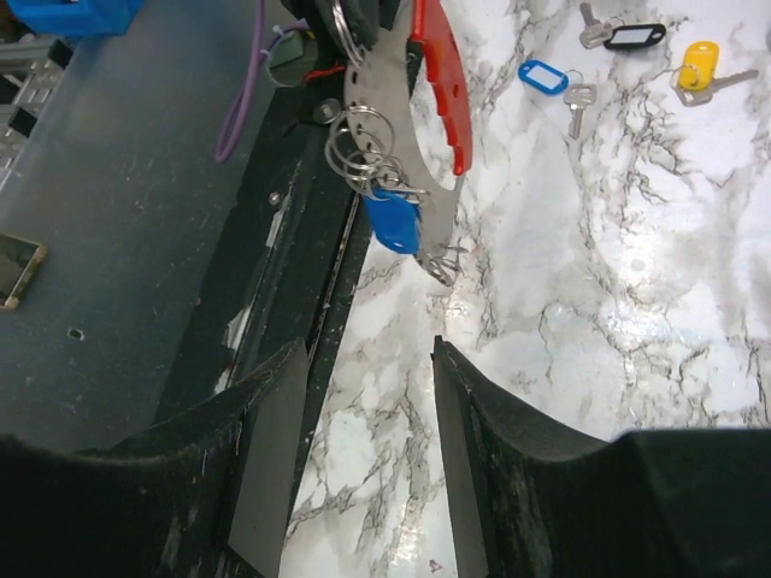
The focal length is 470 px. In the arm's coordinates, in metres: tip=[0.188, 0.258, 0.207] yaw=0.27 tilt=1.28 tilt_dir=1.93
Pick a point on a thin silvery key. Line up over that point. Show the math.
Thin silvery key: pixel (689, 96)
Going straight down, the gripper lands at: (465, 426)
Offset right in the picture ≈ 0.188 m
Offset up in the picture ≈ 0.231 m
Picture right, in the arm's axes = (cos(yaw), sin(yaw)) = (cos(0.27), sin(0.27)) = (0.964, 0.267)
Picture up, in the arm's axes = (-sin(yaw), cos(yaw)) = (-0.267, 0.964)
Move = offset right × picture right + offset up × picture up = 0.188 × (0.964, 0.267) + 0.231 × (-0.267, 0.964) = (0.120, 0.273) m
New position = tip + move = (0.188, 0.258) + (0.120, 0.273) = (0.308, 0.531) m
Distance to move = √(0.120² + 0.273²) = 0.298 m
Lined up already (within 0.02 m)? 0.298 ≥ 0.02, so no
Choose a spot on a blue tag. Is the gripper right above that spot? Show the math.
Blue tag: pixel (394, 217)
Going straight down, the gripper lands at: (465, 426)
Offset right in the picture ≈ 0.001 m
Offset up in the picture ≈ 0.065 m
Picture right, in the arm's axes = (cos(yaw), sin(yaw)) = (cos(0.27), sin(0.27)) = (0.964, 0.267)
Picture up, in the arm's axes = (-sin(yaw), cos(yaw)) = (-0.267, 0.964)
Move = offset right × picture right + offset up × picture up = 0.001 × (0.964, 0.267) + 0.065 × (-0.267, 0.964) = (-0.016, 0.063) m
New position = tip + move = (0.188, 0.258) + (-0.016, 0.063) = (0.172, 0.321) m
Distance to move = √((-0.016)² + 0.063²) = 0.065 m
Lined up (within 0.02 m)? 0.065 ≥ 0.02, so no
